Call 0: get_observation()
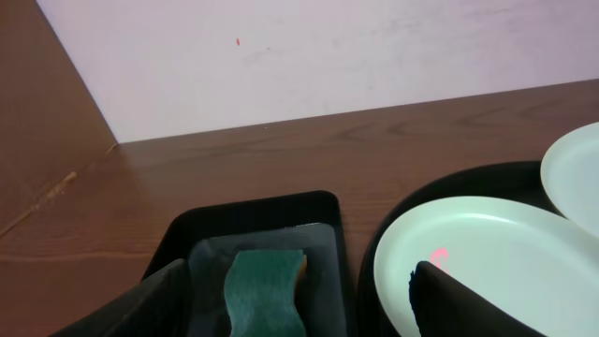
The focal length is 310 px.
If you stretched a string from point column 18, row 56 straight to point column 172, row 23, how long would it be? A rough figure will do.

252 millimetres.

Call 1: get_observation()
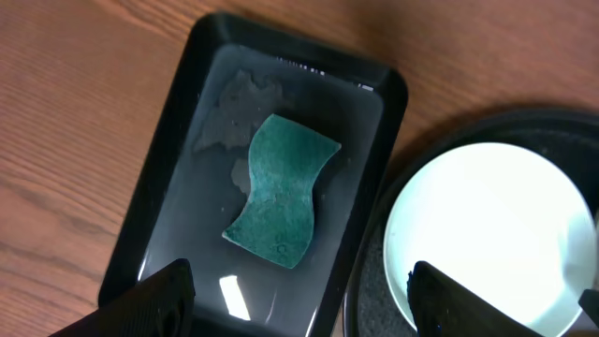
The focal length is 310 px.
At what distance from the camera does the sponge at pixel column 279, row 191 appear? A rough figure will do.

254 millimetres.

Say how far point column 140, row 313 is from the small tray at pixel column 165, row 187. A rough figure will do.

229 millimetres.

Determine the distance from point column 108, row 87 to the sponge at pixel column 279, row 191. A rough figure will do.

194 millimetres.

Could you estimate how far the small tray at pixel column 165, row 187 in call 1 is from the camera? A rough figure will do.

277 millimetres.

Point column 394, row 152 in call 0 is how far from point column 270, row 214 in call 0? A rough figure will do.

213 millimetres.

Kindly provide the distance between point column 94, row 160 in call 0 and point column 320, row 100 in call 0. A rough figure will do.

486 millimetres.

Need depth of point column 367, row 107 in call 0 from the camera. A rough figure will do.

587 millimetres.

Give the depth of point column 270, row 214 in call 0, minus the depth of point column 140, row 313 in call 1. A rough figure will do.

281 millimetres.

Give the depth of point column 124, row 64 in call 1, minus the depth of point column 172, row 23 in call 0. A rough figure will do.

-241 millimetres.

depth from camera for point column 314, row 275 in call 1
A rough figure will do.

277 millimetres.

